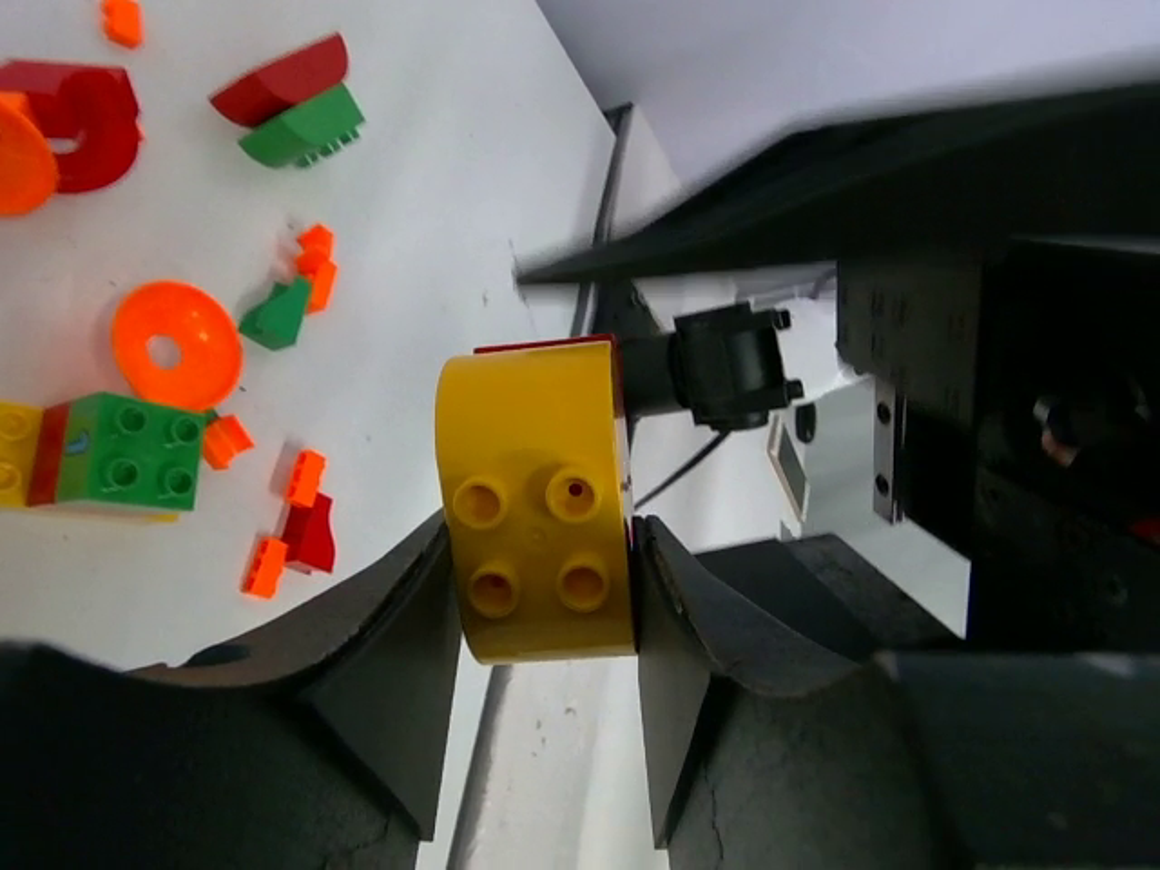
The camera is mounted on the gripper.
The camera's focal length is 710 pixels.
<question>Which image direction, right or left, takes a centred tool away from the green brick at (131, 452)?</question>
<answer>right</answer>
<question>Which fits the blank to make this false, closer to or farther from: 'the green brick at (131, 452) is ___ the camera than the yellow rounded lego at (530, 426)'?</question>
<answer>closer to</answer>
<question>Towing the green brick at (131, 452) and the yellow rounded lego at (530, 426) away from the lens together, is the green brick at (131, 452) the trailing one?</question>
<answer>no</answer>
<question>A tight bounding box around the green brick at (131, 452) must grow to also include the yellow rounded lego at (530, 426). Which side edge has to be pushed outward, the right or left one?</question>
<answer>right</answer>
